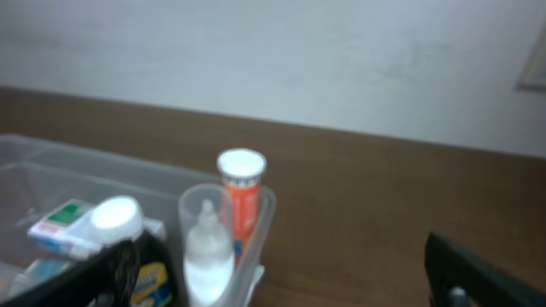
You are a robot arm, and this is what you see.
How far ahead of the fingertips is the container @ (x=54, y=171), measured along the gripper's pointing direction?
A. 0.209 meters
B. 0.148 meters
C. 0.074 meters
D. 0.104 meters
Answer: A. 0.209 meters
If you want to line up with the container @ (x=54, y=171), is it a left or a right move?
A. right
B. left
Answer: B. left
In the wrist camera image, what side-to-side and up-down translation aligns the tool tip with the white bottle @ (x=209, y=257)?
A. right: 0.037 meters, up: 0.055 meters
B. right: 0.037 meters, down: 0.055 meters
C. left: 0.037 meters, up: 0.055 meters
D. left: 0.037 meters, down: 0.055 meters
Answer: D. left: 0.037 meters, down: 0.055 meters
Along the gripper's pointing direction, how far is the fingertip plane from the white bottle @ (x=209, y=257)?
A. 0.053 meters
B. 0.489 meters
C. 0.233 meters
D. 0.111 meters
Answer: A. 0.053 meters
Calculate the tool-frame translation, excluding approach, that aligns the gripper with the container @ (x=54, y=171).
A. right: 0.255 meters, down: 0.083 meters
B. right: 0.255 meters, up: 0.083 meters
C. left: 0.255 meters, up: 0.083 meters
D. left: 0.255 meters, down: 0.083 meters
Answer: D. left: 0.255 meters, down: 0.083 meters
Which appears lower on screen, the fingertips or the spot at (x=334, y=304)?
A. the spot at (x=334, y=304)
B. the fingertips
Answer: A. the spot at (x=334, y=304)
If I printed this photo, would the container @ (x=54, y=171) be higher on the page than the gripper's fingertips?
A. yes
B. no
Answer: A. yes
